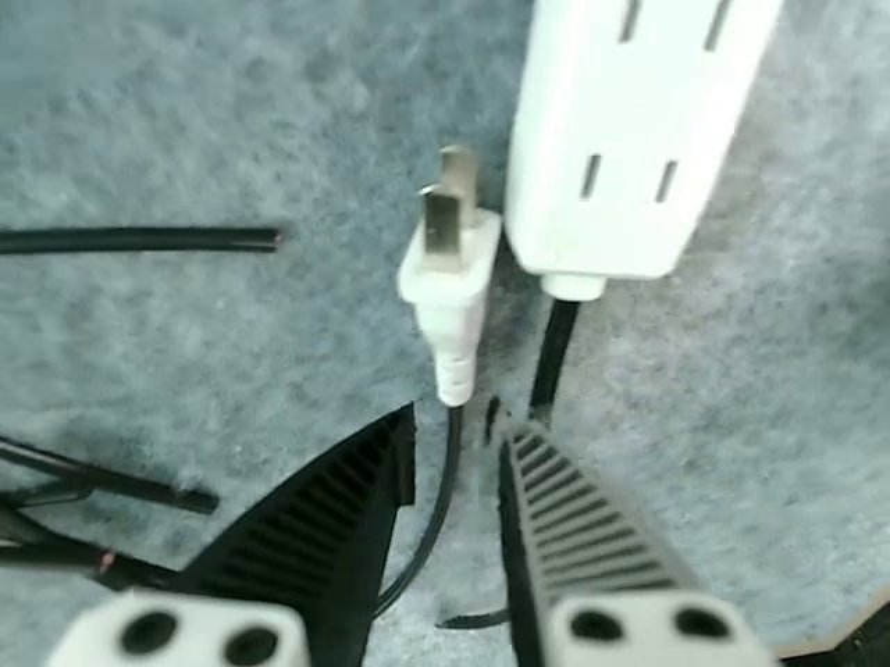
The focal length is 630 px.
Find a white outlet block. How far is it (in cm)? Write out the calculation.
Location: (625, 125)
Edge pixels: (514, 122), (723, 160)
Apparent span = sqrt((723 - 514)^2 + (160 - 122)^2) = 212 px
Actual span: about 3.1 cm
Depth = focal length * actual span / apparent span = 630 * 3.1 / 212 = 9.2 cm
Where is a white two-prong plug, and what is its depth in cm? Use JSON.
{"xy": [449, 273], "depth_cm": 9.9}
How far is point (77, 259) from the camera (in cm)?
11.6
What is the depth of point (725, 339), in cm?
13.3
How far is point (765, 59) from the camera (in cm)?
10.1
